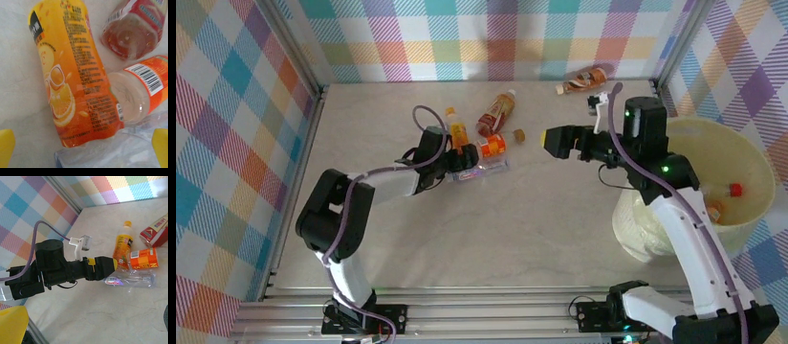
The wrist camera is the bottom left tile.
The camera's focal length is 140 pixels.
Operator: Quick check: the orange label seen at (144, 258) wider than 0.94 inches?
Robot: yes
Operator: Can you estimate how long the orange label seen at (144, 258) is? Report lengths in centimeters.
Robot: 7.8
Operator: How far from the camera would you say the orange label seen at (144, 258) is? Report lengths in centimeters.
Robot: 40.1
